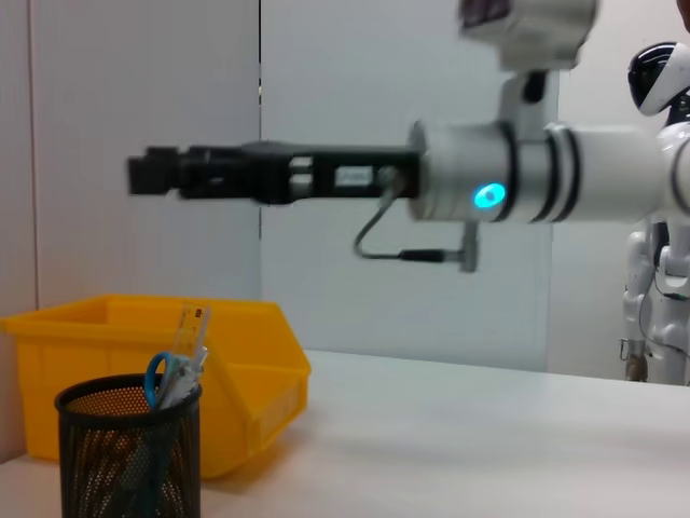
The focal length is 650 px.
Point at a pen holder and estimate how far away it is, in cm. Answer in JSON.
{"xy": [130, 447], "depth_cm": 35.3}
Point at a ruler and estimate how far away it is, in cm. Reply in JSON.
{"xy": [192, 331], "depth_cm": 38.6}
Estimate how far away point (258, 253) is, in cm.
95.0
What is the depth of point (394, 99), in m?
0.88
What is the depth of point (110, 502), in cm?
35.8
